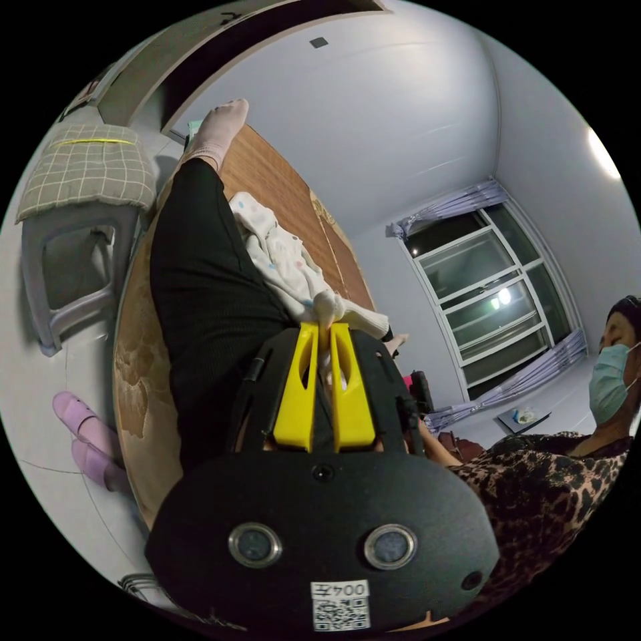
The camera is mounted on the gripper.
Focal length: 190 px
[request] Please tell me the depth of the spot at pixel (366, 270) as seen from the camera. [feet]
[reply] about 9.4ft
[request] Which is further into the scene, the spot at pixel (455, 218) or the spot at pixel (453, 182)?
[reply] the spot at pixel (455, 218)
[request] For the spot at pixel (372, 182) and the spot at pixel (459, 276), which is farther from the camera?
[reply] the spot at pixel (459, 276)
